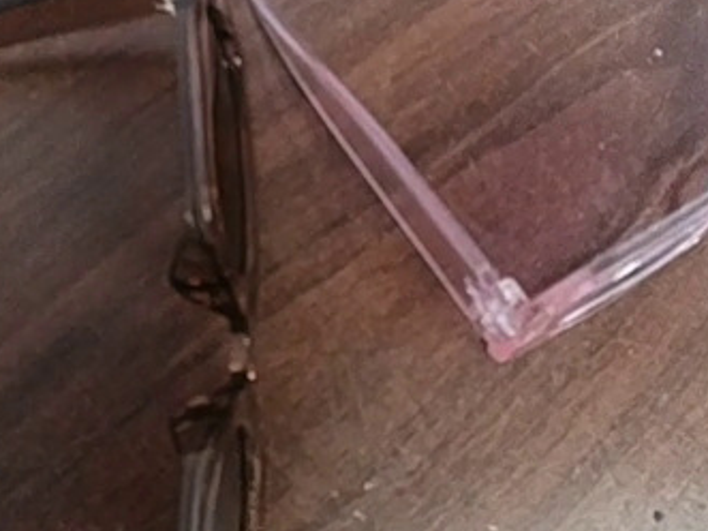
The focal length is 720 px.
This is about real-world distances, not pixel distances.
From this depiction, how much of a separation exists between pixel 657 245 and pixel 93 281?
12.6 centimetres

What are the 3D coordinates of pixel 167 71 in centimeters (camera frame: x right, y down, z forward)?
(-4.0, -4.3, 15.0)

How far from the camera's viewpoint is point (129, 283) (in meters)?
0.141

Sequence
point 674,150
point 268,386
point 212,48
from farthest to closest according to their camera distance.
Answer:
point 674,150, point 268,386, point 212,48

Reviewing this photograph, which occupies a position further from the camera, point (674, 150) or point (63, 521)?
point (674, 150)

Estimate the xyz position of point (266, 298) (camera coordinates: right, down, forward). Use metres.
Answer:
(-0.018, 0.007, 0.144)

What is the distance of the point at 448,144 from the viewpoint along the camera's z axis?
0.511 feet

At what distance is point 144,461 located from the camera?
0.135 metres

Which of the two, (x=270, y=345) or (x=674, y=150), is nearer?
(x=270, y=345)

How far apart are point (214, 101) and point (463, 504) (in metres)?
0.093

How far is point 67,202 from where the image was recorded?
142mm

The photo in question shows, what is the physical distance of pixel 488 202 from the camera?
0.508ft

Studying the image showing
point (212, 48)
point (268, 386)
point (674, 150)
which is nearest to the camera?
point (212, 48)

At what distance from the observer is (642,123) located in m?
0.165

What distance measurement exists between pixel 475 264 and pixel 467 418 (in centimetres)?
3.2

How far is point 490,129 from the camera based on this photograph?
0.158m

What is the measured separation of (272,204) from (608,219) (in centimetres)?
7.6

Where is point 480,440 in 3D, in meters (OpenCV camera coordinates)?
(0.027, 0.036, 0.145)

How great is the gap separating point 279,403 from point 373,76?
0.241ft

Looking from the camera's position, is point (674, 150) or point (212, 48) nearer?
point (212, 48)

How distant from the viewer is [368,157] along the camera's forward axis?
15.3 centimetres

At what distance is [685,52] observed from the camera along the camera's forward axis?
0.562 feet

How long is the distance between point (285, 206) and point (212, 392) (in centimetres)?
4.1
